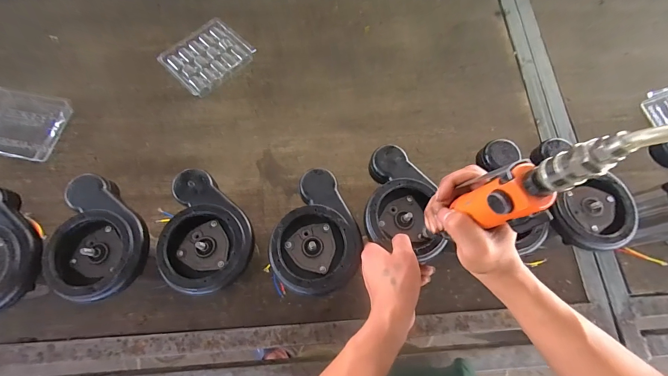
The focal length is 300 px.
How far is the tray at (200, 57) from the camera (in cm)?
70.4
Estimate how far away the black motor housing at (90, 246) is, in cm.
40.5
